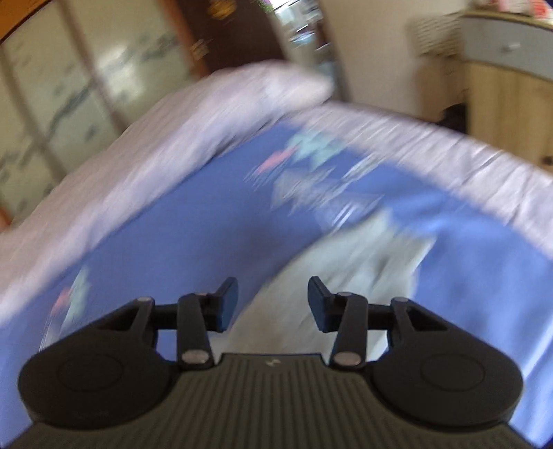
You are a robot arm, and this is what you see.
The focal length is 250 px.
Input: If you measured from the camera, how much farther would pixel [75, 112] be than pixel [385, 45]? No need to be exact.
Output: 27 centimeters
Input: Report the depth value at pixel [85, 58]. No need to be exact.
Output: 119 centimeters
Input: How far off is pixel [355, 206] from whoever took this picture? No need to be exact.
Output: 30 centimeters
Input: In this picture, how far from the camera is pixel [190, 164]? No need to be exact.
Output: 58 centimeters
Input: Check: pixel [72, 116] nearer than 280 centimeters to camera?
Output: yes
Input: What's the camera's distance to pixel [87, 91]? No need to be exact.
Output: 133 centimeters
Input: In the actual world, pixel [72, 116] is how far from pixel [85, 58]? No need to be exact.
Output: 46 centimeters
